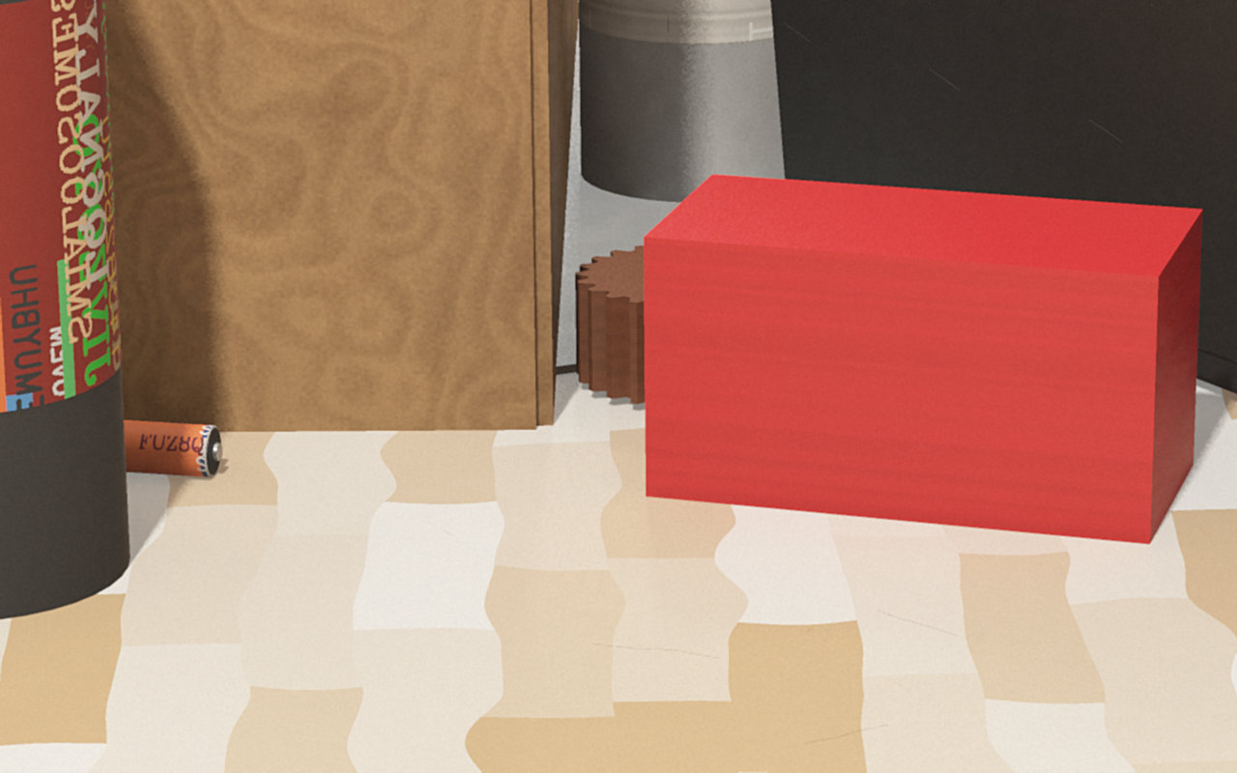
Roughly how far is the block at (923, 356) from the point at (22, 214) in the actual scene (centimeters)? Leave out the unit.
17.6
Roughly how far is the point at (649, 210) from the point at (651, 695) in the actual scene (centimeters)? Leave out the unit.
30.7
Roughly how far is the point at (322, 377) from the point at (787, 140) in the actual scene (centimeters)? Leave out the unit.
17.5
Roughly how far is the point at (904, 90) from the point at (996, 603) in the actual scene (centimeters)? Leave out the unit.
20.8
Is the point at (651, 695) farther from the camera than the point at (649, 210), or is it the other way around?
point at (649, 210)
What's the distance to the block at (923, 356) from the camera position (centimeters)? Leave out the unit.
81.7
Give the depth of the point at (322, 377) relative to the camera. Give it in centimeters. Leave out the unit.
88.0
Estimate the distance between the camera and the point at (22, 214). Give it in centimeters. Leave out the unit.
76.2
